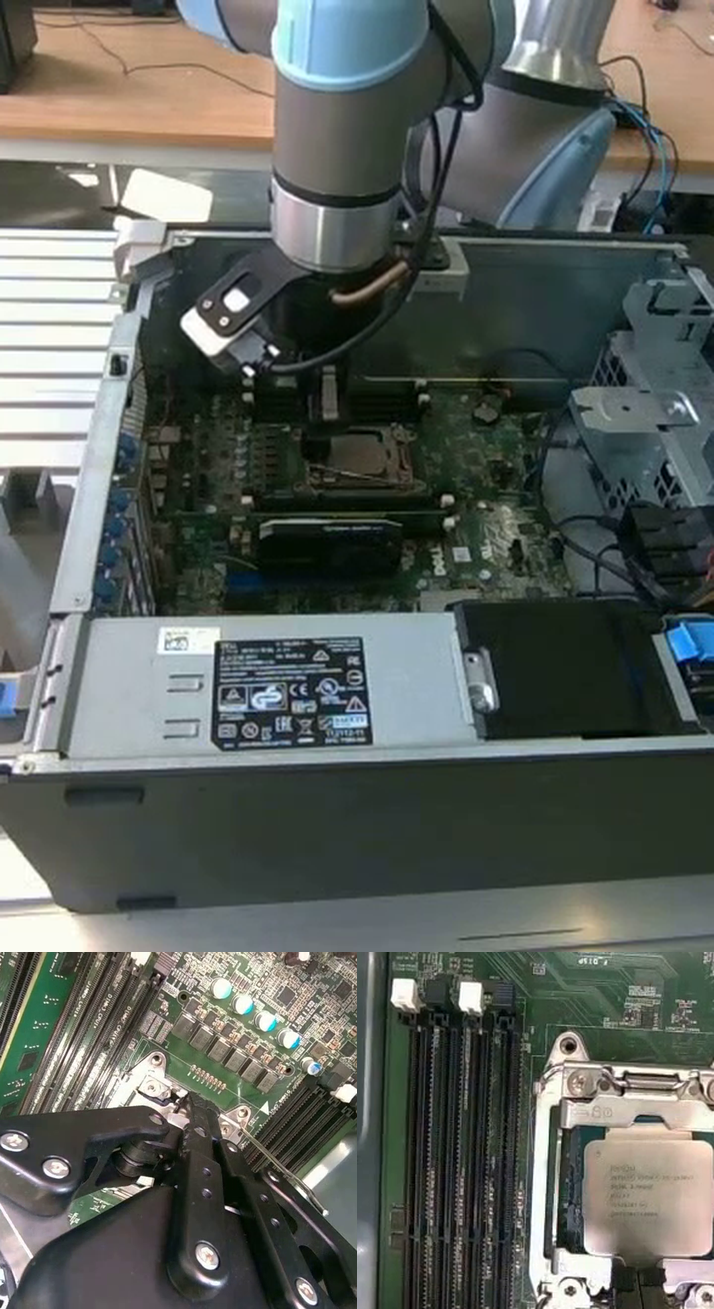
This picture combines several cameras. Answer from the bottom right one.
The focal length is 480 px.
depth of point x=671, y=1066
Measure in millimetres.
155 mm
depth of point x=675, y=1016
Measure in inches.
6.1 in
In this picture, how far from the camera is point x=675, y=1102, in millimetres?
153 mm
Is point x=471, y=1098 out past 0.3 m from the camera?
no
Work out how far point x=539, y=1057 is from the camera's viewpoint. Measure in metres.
0.164 m
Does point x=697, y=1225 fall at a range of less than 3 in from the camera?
no
